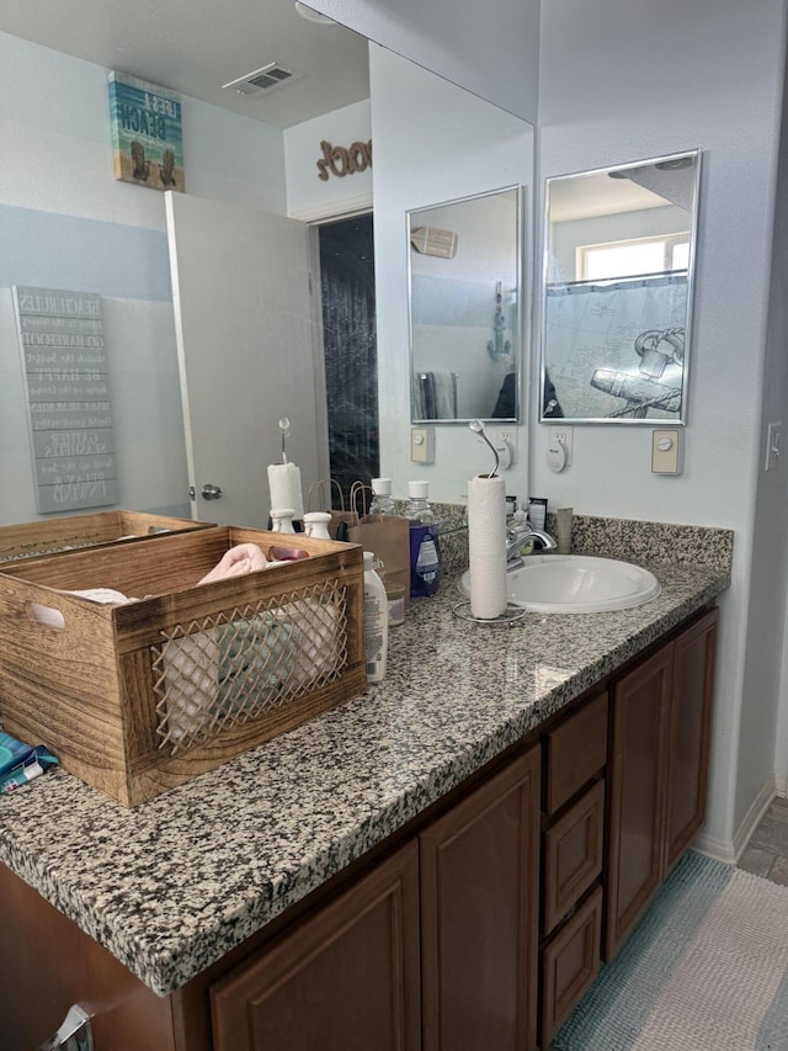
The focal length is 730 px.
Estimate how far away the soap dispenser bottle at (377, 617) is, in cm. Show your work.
Edges: (372, 553), (375, 684)
True size ≈ 21.9 cm
Size in pixels = √((375 − 372)² + (684 − 553)²) = 131 px
Depth = focal length × true size / size in pixels = 730 × 21.9 / 131 = 122.0 cm
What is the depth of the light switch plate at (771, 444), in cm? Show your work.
Edges: (775, 422), (771, 470)
True size ≈ 13.0 cm
Size in pixels = √((775 − 771)² + (470 − 422)²) = 48 px
Depth = focal length × true size / size in pixels = 730 × 13.0 / 48 = 197.7 cm
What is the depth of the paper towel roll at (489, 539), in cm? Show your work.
Edges: (486, 475), (488, 620)
True size ≈ 30.0 cm
Size in pixels = √((488 − 486)² + (620 − 475)²) = 145 px
Depth = focal length × true size / size in pixels = 730 × 30.0 / 145 = 151.0 cm
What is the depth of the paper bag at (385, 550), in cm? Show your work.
Edges: (403, 517), (404, 606)
True size ≈ 19.6 cm
Size in pixels = √((404 − 403)² + (606 − 517)²) = 89 px
Depth = focal length × true size / size in pixels = 730 × 19.6 / 89 = 160.8 cm
